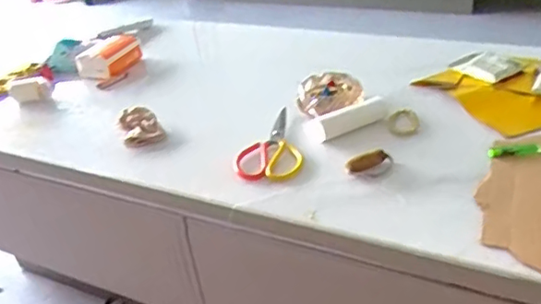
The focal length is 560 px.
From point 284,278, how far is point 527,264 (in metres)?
0.490

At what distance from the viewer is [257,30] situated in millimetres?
1240

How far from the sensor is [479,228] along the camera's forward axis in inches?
29.05

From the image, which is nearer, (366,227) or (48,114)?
(366,227)

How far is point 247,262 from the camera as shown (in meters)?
1.029

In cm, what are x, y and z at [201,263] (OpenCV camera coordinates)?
(-12.5, 20.4, 102.0)

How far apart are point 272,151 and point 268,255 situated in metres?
0.207

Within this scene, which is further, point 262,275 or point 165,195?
point 262,275

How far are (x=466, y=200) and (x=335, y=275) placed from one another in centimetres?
36.5

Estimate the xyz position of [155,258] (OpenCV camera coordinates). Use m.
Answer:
(-0.217, 0.202, 1.062)

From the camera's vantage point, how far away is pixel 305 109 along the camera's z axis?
3.406 feet

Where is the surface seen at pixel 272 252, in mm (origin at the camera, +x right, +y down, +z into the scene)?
(4, 185, 1026)

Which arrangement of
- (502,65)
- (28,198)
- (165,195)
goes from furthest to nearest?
(28,198) → (502,65) → (165,195)

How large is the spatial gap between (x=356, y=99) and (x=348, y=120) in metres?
0.055

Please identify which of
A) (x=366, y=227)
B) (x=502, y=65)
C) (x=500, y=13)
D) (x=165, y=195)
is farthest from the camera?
(x=500, y=13)

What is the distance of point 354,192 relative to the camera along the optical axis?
83.8cm

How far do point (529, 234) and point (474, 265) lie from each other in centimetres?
8.9

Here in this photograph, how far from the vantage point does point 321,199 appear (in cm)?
83.8

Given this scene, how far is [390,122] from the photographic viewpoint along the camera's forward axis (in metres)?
0.980

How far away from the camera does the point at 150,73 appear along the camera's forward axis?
4.221 feet

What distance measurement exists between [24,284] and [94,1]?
5.662ft

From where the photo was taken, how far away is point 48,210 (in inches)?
50.15

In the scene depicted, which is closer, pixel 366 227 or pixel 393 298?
pixel 366 227
